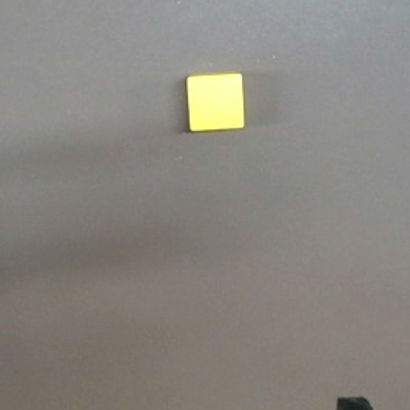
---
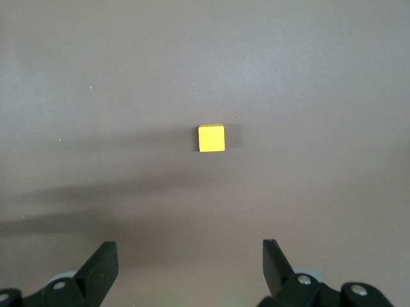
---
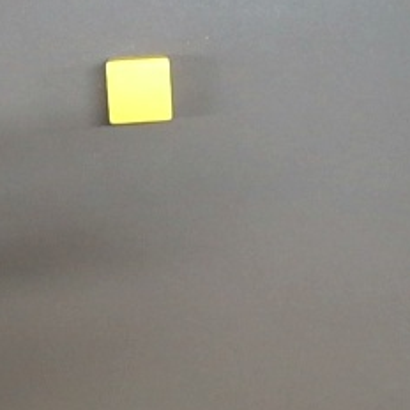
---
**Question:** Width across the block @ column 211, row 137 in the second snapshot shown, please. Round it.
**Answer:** ~5 cm

